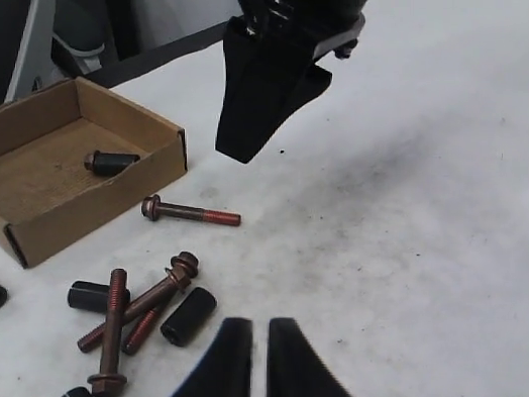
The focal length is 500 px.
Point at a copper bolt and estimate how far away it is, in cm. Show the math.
Position in the image: (144, 327)
Edges: (125, 353), (161, 303)
Size in pixels = sqrt((161 - 125)^2 + (353 - 303)^2) = 62 px
Actual size ≈ 3.5 cm
Depth = focal length * actual size / size in pixels = 500 * 3.5 / 62 = 28.2 cm
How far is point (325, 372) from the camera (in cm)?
9.1
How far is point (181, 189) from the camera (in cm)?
40.2
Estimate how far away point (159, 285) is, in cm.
29.9
